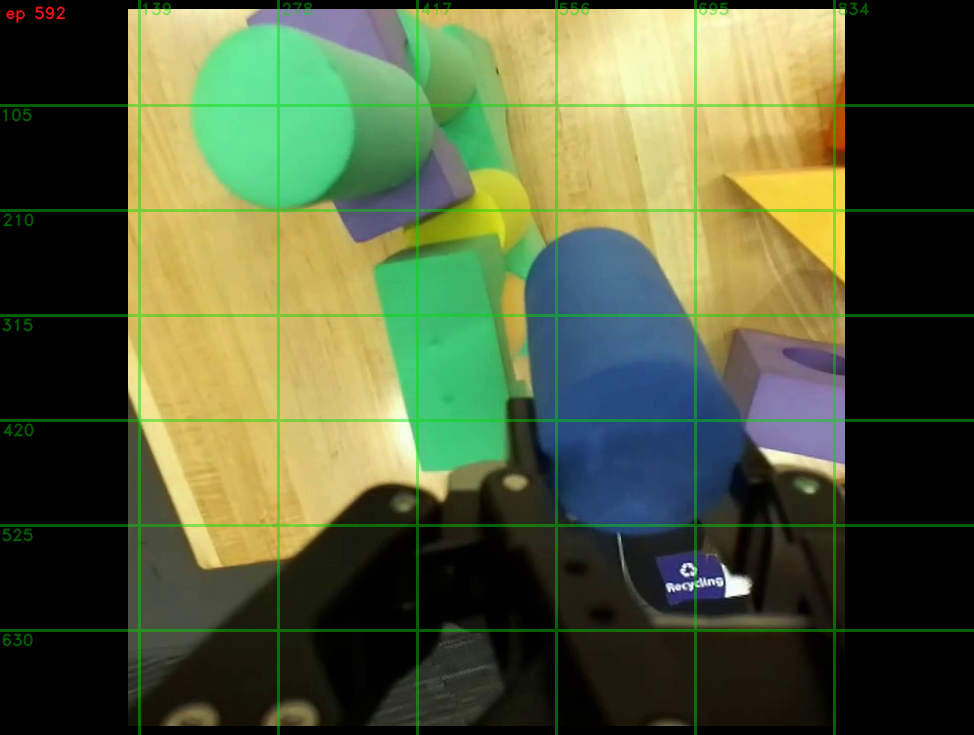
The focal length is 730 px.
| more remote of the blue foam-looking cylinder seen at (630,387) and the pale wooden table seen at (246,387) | pale wooden table |
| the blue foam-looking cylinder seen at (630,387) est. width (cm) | 3.6 |
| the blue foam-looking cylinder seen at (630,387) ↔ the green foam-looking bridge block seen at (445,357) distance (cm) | 11.2 |
